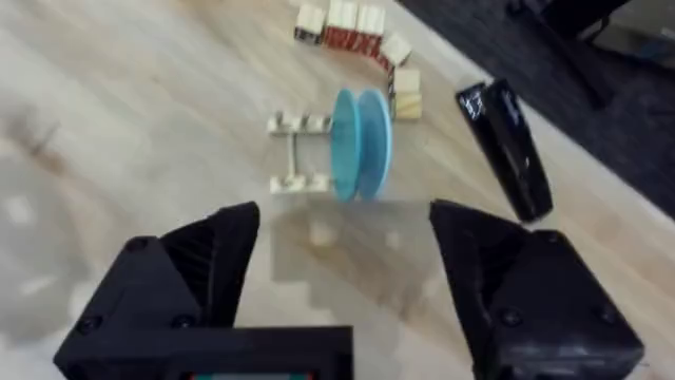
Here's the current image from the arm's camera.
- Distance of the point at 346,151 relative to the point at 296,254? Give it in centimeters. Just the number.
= 13.4
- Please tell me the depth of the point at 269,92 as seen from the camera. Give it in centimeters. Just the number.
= 44.7
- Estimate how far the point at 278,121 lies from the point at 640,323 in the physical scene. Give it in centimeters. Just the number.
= 51.2
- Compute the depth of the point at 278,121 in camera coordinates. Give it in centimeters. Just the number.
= 43.0
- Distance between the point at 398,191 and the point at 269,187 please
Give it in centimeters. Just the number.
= 15.0
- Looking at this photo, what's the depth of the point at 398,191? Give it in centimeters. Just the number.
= 45.8
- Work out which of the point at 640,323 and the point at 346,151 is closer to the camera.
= point at 346,151
